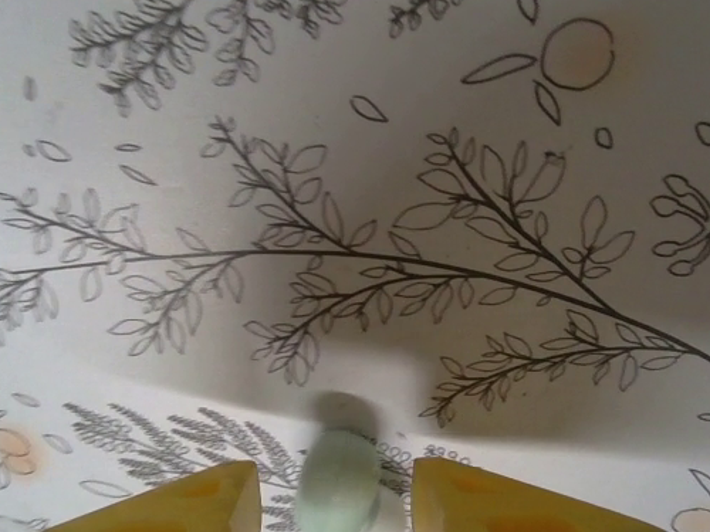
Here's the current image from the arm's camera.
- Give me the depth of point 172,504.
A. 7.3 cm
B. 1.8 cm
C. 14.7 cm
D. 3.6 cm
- A
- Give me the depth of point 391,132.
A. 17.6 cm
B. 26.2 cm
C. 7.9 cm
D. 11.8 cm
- C
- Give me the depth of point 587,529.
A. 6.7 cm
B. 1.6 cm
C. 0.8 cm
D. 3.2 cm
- A
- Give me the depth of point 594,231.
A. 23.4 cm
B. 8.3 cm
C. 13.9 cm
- B
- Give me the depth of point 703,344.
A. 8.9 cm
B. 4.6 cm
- A
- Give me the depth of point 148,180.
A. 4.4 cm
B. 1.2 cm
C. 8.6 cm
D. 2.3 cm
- C
